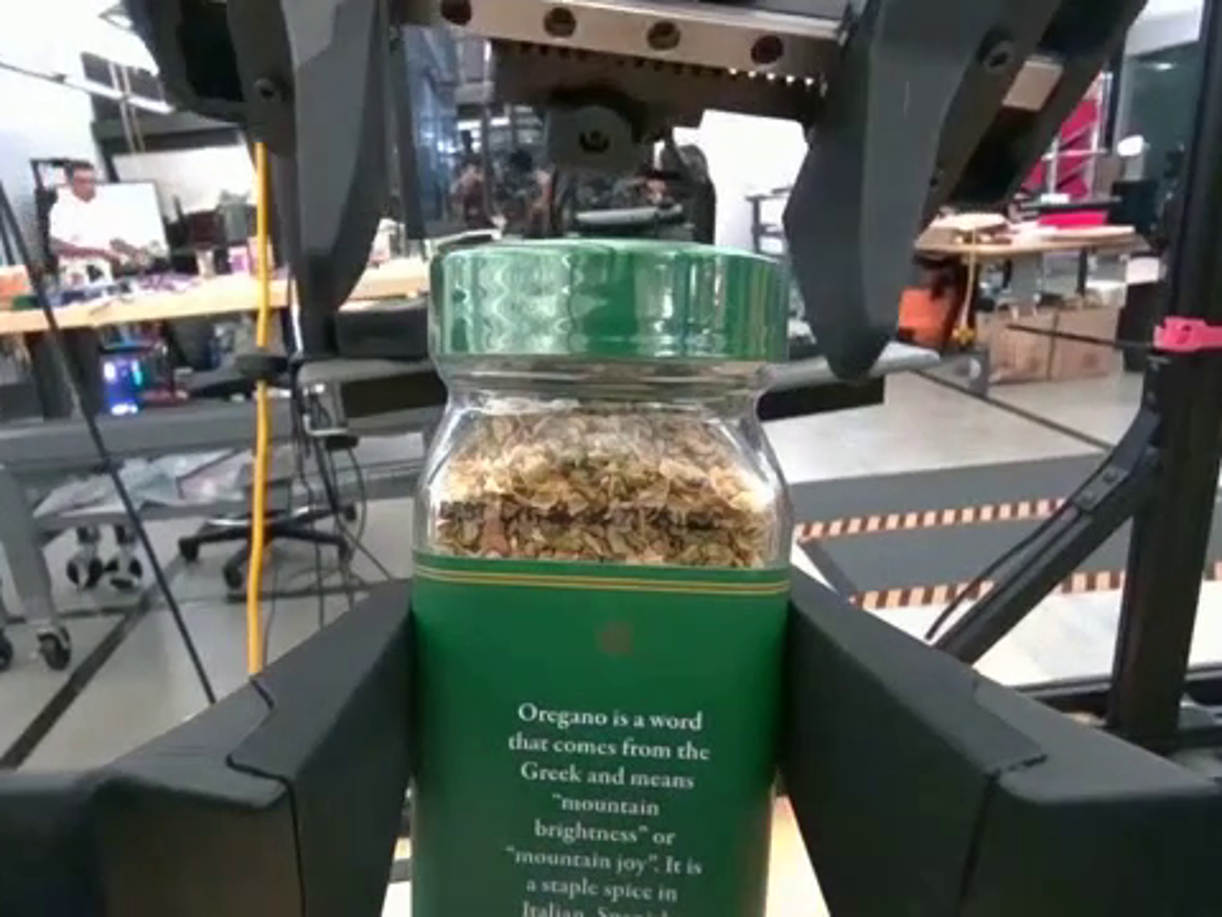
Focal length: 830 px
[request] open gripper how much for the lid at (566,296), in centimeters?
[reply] 1.2 cm
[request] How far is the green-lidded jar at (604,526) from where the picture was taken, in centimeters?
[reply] 8.6 cm
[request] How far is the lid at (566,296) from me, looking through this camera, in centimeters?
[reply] 8.4 cm
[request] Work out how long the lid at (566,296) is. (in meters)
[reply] 0.039 m
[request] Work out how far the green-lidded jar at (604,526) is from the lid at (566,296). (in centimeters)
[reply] 2.4 cm
